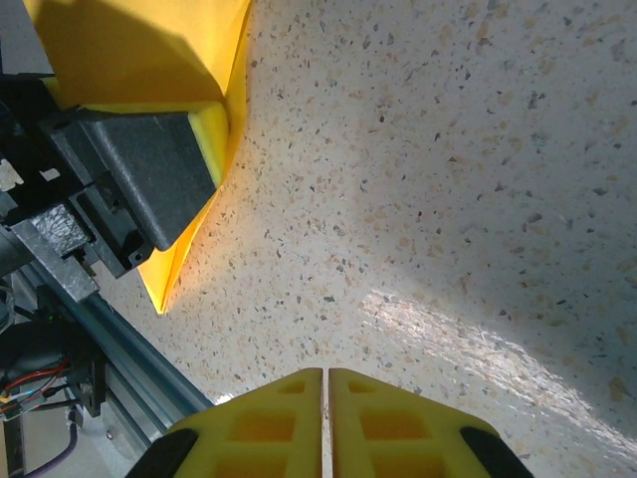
<question>Measure the gap from the fingertips to the paper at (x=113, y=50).
A) 52.6 inches
B) 26.4 inches
C) 6.6 inches
D) 13.2 inches</question>
<answer>C</answer>
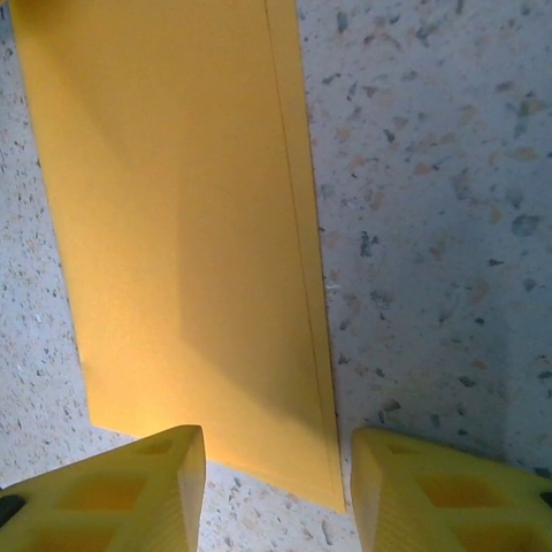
<question>Measure the gap from the fingertips to the paper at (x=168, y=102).
A) 1.7 inches
B) 6.0 inches
C) 3.2 inches</question>
<answer>C</answer>
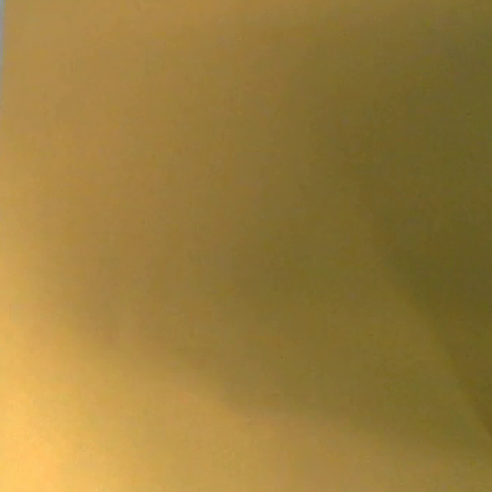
<question>Measure the gap from the fingertips to the paper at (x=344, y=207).
A) 1.3 inches
B) 0.9 inches
C) 1.9 inches
D) 2.8 inches</question>
<answer>C</answer>
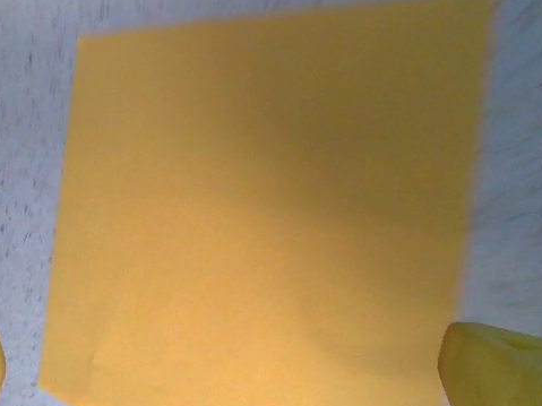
<question>Measure the gap from the fingertips to the paper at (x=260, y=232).
A) 8.5 inches
B) 3.4 inches
C) 5.4 inches</question>
<answer>B</answer>
